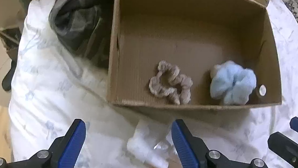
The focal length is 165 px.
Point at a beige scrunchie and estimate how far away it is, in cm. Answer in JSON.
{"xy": [170, 81], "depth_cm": 27.0}
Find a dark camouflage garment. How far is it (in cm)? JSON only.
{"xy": [79, 13], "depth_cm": 28.9}
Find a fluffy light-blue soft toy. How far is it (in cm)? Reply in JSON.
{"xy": [233, 81], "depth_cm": 23.4}
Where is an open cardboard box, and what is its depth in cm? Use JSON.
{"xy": [112, 45], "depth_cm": 18.7}
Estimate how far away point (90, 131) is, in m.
0.24
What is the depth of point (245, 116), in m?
0.26
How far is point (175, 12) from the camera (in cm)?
29.5
